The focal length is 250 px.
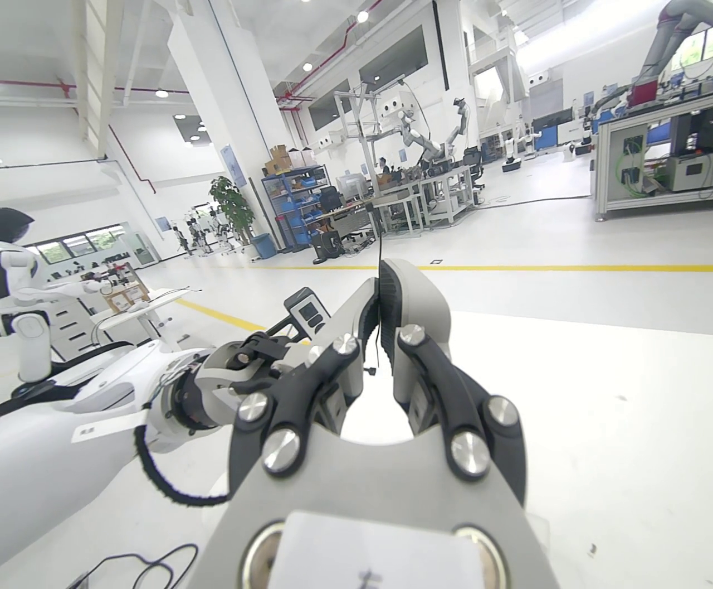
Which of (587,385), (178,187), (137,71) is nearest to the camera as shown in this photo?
(587,385)

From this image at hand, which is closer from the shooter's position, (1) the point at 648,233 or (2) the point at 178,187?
(1) the point at 648,233

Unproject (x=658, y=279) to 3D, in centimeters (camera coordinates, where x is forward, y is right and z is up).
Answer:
(155.0, 174.8, -2.2)

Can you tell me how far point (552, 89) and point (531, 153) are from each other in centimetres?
117.0

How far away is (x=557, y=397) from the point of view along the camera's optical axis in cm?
38.4

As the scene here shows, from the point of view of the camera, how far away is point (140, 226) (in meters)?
6.11

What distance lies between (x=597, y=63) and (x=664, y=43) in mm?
3192

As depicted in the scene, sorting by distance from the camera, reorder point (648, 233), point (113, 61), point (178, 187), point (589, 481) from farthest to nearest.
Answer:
point (178, 187) > point (113, 61) > point (648, 233) > point (589, 481)

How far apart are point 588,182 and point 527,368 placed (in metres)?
4.71

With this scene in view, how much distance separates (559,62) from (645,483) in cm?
717.4

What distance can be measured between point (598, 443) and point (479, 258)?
2.44m

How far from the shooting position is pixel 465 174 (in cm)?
424.1

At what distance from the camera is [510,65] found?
16.107 feet

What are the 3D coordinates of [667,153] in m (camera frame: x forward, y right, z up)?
(2.521, 2.945, 1.247)

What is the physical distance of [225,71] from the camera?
446.1cm

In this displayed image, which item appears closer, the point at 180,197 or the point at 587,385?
the point at 587,385

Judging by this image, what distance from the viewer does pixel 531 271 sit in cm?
207.0

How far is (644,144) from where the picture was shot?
7.462 ft

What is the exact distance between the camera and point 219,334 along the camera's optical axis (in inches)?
102.73

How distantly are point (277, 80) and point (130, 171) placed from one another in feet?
13.40

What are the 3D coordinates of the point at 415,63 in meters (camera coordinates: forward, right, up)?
(5.507, 0.841, 4.705)

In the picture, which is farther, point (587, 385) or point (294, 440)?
point (587, 385)

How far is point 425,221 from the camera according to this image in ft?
13.89
